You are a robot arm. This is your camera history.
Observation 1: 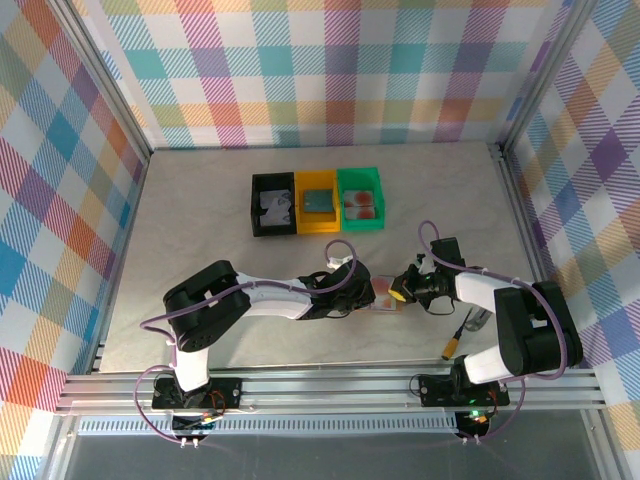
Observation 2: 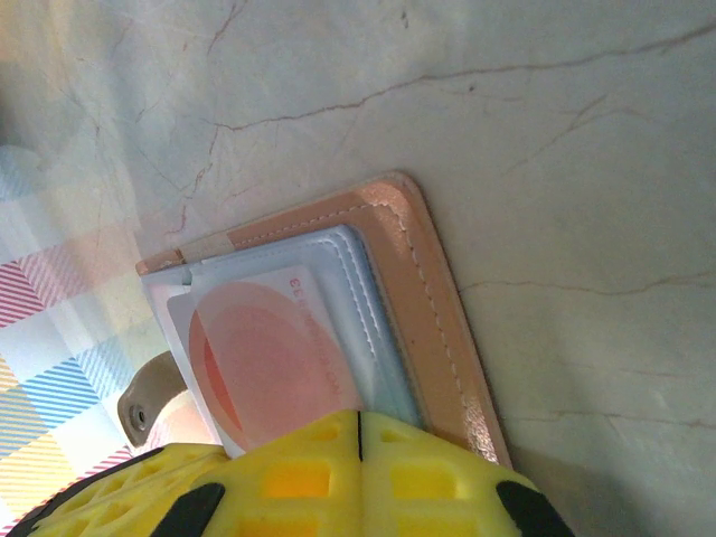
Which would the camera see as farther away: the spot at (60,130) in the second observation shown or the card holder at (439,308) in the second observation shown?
the spot at (60,130) in the second observation shown
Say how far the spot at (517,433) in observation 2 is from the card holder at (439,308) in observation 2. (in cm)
2.7 centimetres
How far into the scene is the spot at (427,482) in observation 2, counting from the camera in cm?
7.2 centimetres
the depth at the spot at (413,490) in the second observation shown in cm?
7.2 centimetres
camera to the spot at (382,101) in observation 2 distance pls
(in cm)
6.5 centimetres
